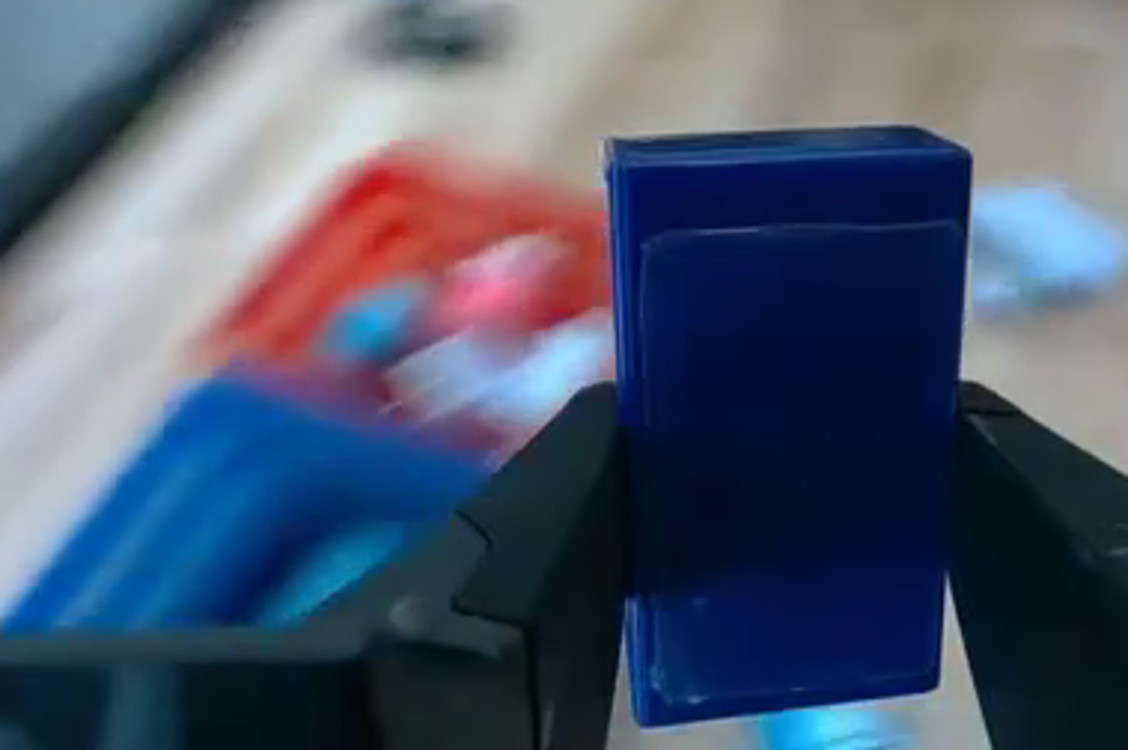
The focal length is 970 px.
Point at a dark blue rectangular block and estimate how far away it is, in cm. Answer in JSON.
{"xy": [784, 230], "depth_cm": 9.0}
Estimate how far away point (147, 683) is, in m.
0.034
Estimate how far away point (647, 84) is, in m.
0.530
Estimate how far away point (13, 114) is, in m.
1.787
